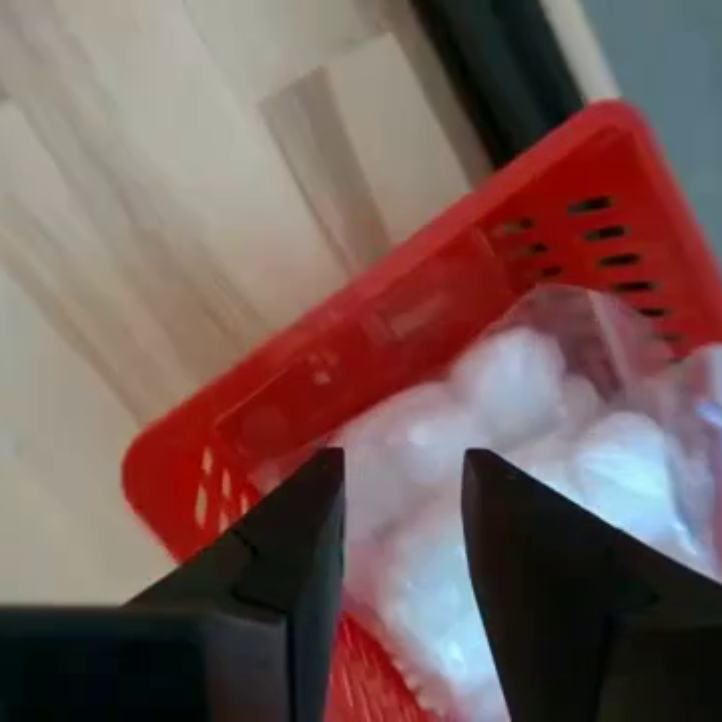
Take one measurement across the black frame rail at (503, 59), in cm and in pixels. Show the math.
Physical span ≈ 2.6 cm
Opposite edges: (455, 83), (554, 34)
Apparent span = √((554 − 455)² + (83 − 34)²) = 110 px
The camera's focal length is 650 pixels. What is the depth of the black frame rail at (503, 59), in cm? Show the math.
Depth = focal length × physical span / apparent span = 650 × 2.6 / 110 = 15.4 cm
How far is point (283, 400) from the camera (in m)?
0.164
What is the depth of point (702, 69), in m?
1.203
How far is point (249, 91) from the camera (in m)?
0.156
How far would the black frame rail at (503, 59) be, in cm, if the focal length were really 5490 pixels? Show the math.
Depth = focal length × physical span / apparent span = 5490 × 2.6 / 110 = 129.8 cm
